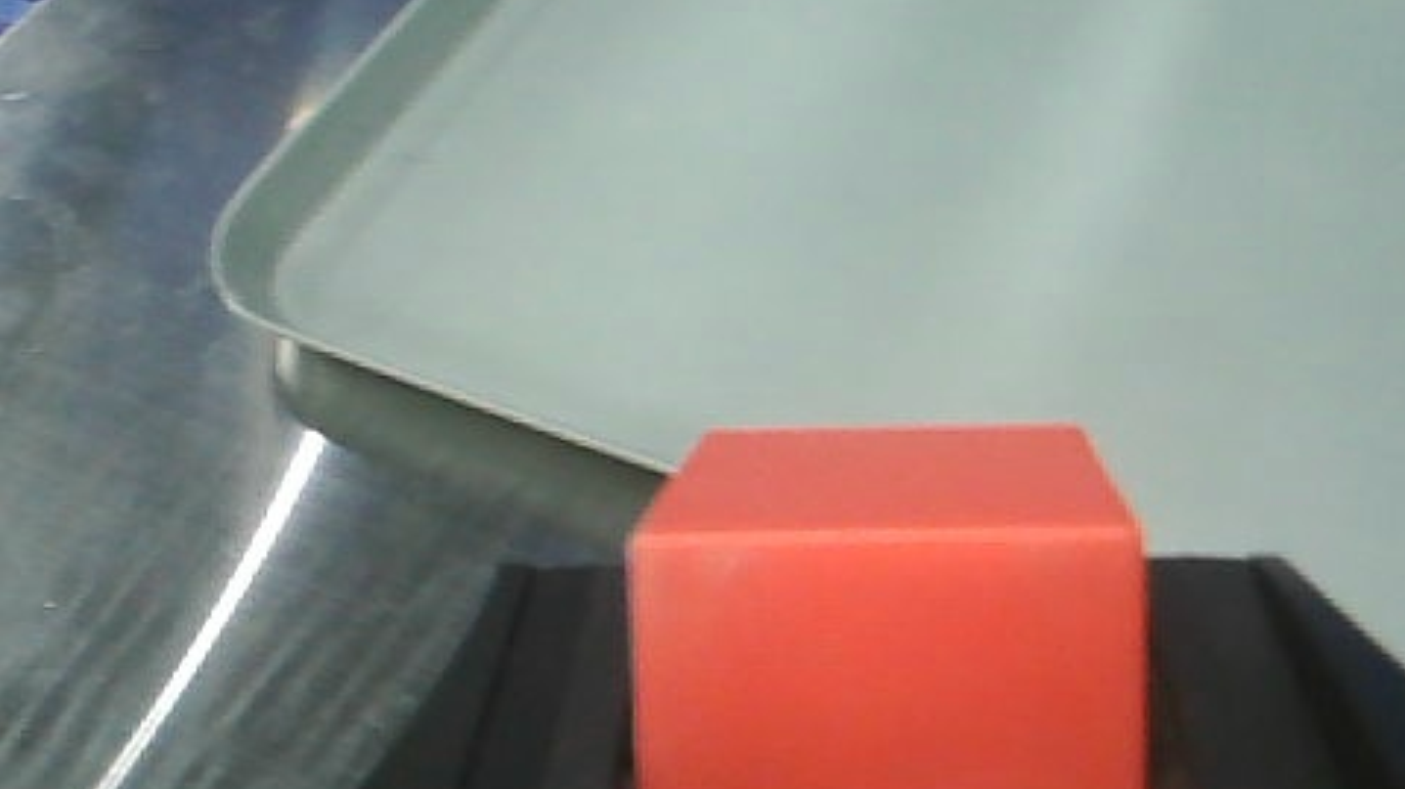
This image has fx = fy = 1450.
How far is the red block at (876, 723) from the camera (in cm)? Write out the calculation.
Real span ≈ 3.3 cm
Endpoints: (636, 726), (1149, 720)
Apparent span = sqrt((1149 - 636)^2 + (726 - 720)^2) = 513 px
Distance = focal length * real span / apparent span = 1450 * 3.3 / 513 = 9.3 cm
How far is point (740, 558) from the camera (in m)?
0.090
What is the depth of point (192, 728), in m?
0.274
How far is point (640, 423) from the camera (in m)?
0.309
